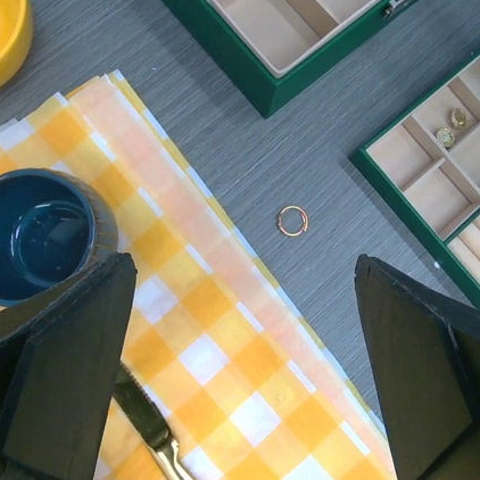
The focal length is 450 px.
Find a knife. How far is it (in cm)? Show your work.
Pixel: (142, 412)
Edges: (139, 432), (163, 417)
Span in pixels = √((163 − 139)² + (432 − 417)²) = 28 px
Actual span ≈ 1.8 cm
Distance from the camera = focal length × actual span / span in pixels = 450 × 1.8 / 28 = 28.9 cm
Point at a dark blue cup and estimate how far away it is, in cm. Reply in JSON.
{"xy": [31, 226], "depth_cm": 29.8}
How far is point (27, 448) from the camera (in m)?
0.08
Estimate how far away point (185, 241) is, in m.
0.31
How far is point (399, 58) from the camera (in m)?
0.35
